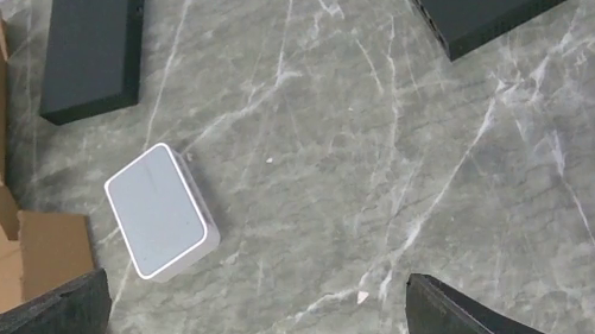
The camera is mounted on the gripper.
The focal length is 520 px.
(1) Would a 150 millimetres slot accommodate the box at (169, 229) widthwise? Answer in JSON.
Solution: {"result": true}
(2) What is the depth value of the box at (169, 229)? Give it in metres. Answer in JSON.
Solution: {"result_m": 0.411}
